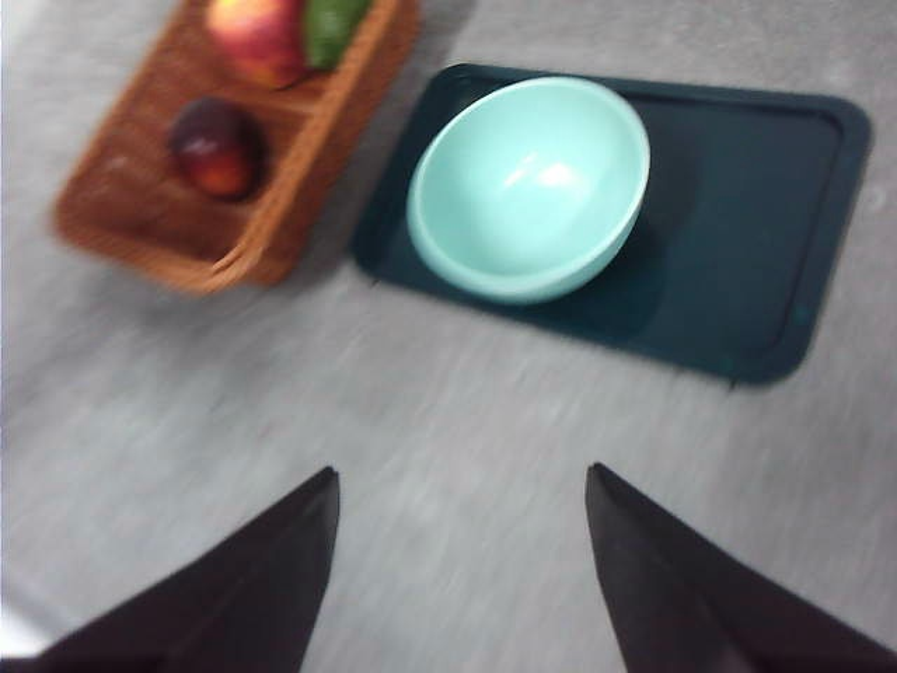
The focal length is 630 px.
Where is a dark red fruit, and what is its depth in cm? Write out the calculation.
Location: (216, 143)
Edge pixels: (199, 186), (238, 107)
Size in pixels = √((238 - 199)² + (186 - 107)²) = 88 px
Actual size ≈ 5.9 cm
Distance = focal length · actual size / size in pixels = 630 · 5.9 / 88 = 42.2 cm
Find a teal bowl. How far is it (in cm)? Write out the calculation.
Location: (527, 189)
Edge pixels: (489, 297), (566, 78)
Size in pixels = √((566 - 489)² + (297 - 78)²) = 232 px
Actual size ≈ 12.5 cm
Distance = focal length · actual size / size in pixels = 630 · 12.5 / 232 = 33.9 cm
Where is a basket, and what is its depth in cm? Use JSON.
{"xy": [126, 206], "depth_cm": 46.9}
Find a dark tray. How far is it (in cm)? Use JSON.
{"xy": [715, 286], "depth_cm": 32.2}
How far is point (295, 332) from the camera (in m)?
0.405
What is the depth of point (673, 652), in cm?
8.3
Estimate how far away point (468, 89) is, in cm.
43.1
